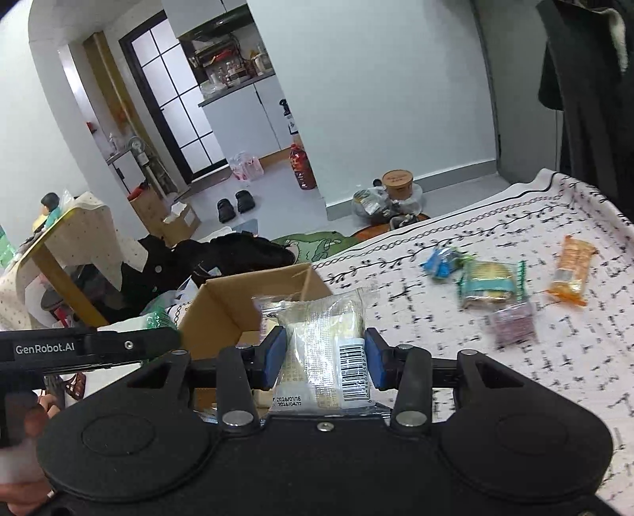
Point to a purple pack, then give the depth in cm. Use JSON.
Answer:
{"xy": [512, 322], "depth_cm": 23.3}

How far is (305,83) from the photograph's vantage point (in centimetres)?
107.9

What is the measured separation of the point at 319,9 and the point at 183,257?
1311 millimetres

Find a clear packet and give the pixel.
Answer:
[322, 348]

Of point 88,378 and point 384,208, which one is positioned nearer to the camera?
point 88,378

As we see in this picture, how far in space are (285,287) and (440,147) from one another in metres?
1.242

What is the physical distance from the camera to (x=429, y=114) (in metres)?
1.160

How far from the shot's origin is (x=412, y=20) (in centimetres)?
88.6

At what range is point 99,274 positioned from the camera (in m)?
1.245

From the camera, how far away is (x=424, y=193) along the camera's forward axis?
1.369m

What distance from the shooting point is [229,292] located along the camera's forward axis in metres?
0.347

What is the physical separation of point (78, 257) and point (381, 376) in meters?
1.340

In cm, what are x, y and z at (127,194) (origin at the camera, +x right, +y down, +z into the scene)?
(-176.6, -58.5, 214.5)

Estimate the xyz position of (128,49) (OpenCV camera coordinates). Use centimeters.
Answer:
(-205.5, -218.3, 193.1)

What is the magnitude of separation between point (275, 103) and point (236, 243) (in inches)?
61.44

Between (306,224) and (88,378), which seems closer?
(88,378)

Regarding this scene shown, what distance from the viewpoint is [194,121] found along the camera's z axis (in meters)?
2.582

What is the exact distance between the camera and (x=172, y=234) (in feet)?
5.580

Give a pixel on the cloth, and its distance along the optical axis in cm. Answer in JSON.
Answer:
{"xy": [555, 357], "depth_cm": 20.7}

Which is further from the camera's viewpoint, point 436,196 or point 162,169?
point 162,169
